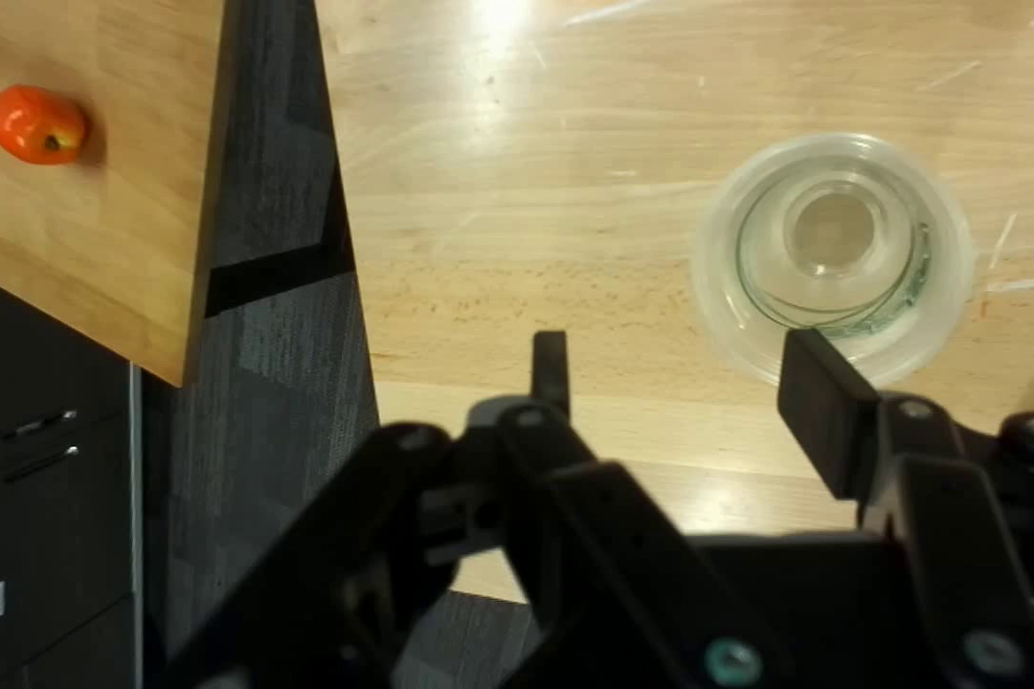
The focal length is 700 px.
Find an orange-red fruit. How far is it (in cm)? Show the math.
Position in the image: (33, 125)
Edge pixels: (29, 164), (50, 90)
Apparent span = √((50 - 29)² + (164 - 90)²) = 77 px
Real span ≈ 7.6 cm
Depth = focal length × real span / apparent span = 700 × 7.6 / 77 = 69.1 cm
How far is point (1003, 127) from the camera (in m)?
0.325
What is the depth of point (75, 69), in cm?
71.9
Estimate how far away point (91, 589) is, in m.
1.832
